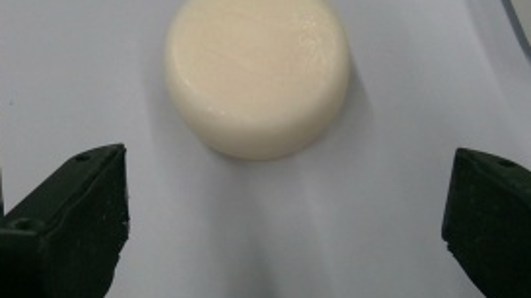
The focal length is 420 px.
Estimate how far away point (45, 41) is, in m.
0.183
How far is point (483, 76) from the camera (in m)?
0.174
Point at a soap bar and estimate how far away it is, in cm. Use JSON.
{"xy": [255, 63], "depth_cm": 13.7}
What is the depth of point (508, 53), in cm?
17.7
